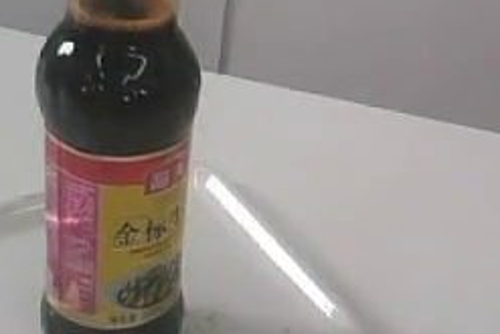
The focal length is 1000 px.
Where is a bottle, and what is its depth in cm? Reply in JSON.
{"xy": [118, 73], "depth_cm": 38.8}
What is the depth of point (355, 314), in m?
0.545
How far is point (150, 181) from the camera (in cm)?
41.4
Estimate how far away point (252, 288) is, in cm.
54.5
